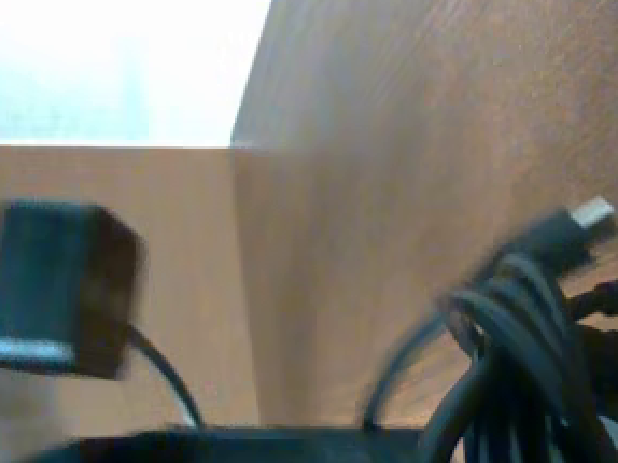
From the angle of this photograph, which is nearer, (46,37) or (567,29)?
(567,29)

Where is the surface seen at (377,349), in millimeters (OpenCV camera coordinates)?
(48, 81, 470)

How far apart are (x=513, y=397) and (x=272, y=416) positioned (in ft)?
2.447

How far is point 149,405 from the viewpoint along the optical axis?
835mm

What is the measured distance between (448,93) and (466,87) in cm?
1.9

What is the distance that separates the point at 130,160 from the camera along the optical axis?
0.953 metres

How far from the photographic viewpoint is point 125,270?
0.682 ft

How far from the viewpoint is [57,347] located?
6.86 inches

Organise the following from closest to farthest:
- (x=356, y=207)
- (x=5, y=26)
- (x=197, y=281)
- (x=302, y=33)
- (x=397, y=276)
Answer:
(x=397, y=276) → (x=356, y=207) → (x=302, y=33) → (x=5, y=26) → (x=197, y=281)

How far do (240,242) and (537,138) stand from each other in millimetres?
698

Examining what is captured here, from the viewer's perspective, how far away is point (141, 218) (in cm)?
93.0

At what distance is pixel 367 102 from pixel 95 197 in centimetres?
54.6

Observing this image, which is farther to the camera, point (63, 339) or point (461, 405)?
point (63, 339)

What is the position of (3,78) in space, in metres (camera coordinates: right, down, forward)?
(-0.317, -0.159, 0.807)

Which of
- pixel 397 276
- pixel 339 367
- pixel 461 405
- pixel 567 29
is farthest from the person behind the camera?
pixel 339 367

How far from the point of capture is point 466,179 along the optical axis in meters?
0.339

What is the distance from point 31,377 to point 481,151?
0.716ft

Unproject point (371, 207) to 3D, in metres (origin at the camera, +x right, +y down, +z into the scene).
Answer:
(0.043, -0.015, 0.472)

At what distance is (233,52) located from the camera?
79.9cm

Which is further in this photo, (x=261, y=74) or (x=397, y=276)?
(x=261, y=74)

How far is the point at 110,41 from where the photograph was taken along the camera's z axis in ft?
2.498

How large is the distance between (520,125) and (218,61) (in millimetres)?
568

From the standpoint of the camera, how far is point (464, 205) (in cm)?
34.2
